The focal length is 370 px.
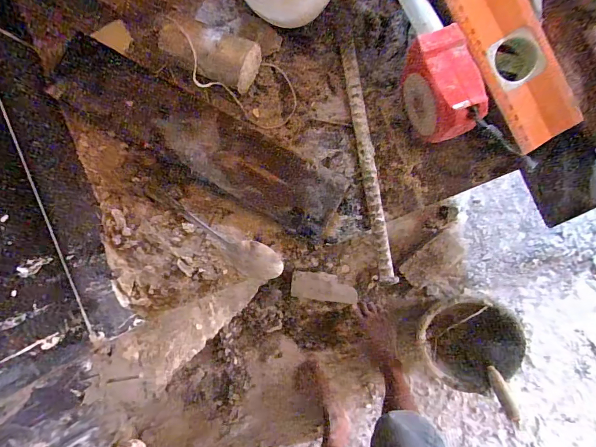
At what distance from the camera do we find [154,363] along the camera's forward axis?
39.3cm

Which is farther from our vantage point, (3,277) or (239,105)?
(239,105)

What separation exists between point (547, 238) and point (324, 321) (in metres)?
0.683

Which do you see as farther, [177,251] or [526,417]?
[526,417]

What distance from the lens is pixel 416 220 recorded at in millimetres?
1102

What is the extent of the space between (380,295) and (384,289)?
0.024 m

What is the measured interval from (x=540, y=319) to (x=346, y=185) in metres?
1.024

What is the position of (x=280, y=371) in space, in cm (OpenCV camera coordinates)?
(-5.2, 45.0, 112.4)

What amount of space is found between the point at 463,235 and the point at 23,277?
108.7 centimetres

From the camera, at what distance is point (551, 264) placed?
1.069 meters

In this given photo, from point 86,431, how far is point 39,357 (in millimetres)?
64

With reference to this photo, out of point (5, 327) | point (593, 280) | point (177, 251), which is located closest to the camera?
point (5, 327)

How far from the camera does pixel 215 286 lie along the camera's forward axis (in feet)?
1.193

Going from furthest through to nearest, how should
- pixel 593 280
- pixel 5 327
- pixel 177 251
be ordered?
pixel 593 280 > pixel 177 251 > pixel 5 327

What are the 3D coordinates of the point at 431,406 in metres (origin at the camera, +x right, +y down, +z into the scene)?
(0.396, 0.543, 1.097)

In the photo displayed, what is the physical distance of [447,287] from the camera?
1094 mm

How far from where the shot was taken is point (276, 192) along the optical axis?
14.13 inches

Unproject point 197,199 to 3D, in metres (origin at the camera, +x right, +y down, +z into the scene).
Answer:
(-0.099, -0.024, 0.365)

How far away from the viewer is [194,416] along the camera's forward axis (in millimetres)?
1123

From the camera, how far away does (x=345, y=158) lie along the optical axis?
36.2 centimetres

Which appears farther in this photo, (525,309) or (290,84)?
(525,309)

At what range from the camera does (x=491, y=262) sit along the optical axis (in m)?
1.074

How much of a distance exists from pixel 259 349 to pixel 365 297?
35.9cm
